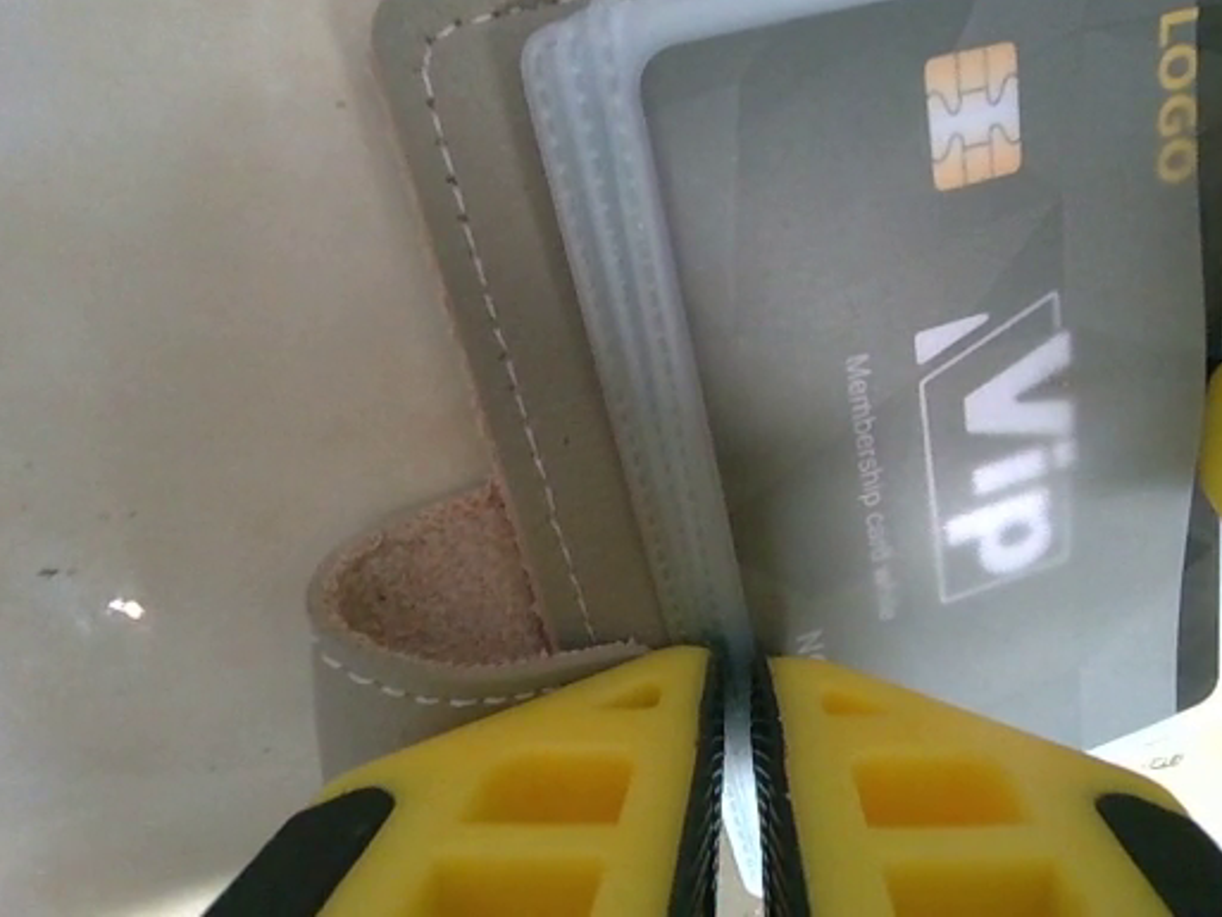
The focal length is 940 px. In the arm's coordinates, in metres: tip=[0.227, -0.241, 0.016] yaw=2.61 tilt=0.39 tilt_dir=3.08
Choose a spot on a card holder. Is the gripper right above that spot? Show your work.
Card holder: pixel (477, 320)
Where the gripper would land: (745, 695)
Error right in the picture ≈ -0.023 m
Error up in the picture ≈ 0.040 m
Picture right, in the arm's axes = (cos(yaw), sin(yaw)) = (cos(2.61), sin(2.61)) = (-0.862, 0.507)
Picture up, in the arm's axes = (-sin(yaw), cos(yaw)) = (-0.507, -0.862)
Move = error right * picture right + error up * picture up = -0.023 * (-0.862, 0.507) + 0.040 * (-0.507, -0.862) = (0.000, -0.046) m
Goal = tip + move = (0.227, -0.241) + (0.000, -0.046) = (0.227, -0.287) m
Distance to move = sqrt(0.000^2 + (-0.046)^2) = 0.046 m
Lined up (within 0.02 m)? 0.046 >= 0.02, so no
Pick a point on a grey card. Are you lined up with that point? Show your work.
Grey card: pixel (946, 370)
Where the gripper would land: (745, 695)
Error right in the picture ≈ 0.020 m
Error up in the picture ≈ 0.033 m
Picture right, in the arm's axes = (cos(yaw), sin(yaw)) = (cos(2.61), sin(2.61)) = (-0.862, 0.507)
Picture up, in the arm's axes = (-sin(yaw), cos(yaw)) = (-0.507, -0.862)
Move = error right * picture right + error up * picture up = 0.020 * (-0.862, 0.507) + 0.033 * (-0.507, -0.862) = (-0.034, -0.018) m
Goal = tip + move = (0.227, -0.241) + (-0.034, -0.018) = (0.193, -0.259) m
Distance to move = sqrt((-0.034)^2 + (-0.018)^2) = 0.038 m
Lined up (within 0.02 m)? 0.038 >= 0.02, so no
